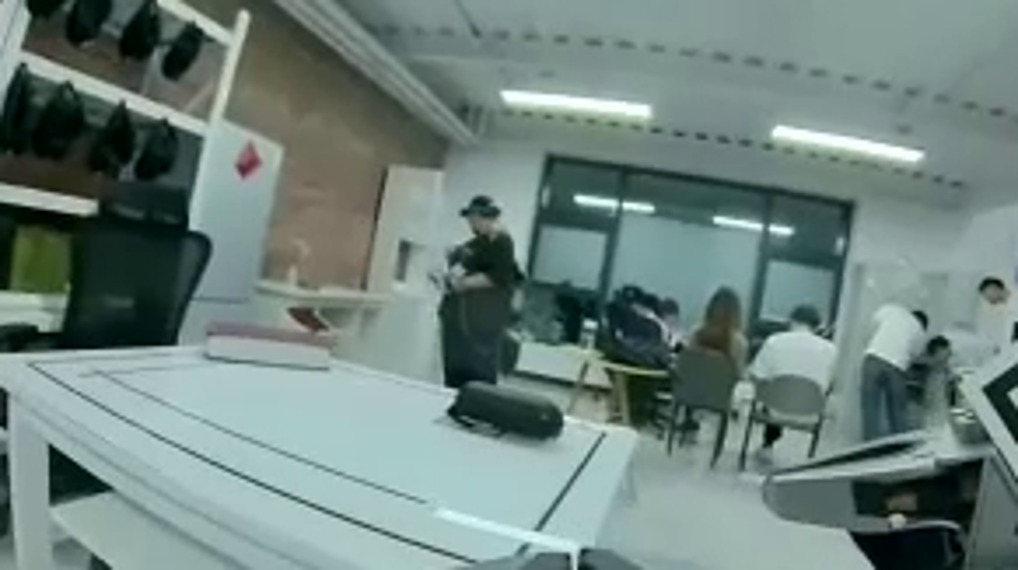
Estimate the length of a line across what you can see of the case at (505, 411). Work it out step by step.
True size ≈ 15.9 cm
Opposite edges: (455, 399), (560, 425)
Size in the image = √((560 - 455)² + (425 - 399)²) = 108 px
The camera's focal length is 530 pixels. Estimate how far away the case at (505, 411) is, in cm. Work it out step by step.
Distance = focal length · true size / size in the image = 530 · 15.9 / 108 = 78.0 cm
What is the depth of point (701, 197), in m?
4.923
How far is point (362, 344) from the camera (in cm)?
390.6
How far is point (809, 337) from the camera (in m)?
3.293
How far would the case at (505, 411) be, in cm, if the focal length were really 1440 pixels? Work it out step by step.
Distance = focal length · true size / size in the image = 1440 · 15.9 / 108 = 212.0 cm
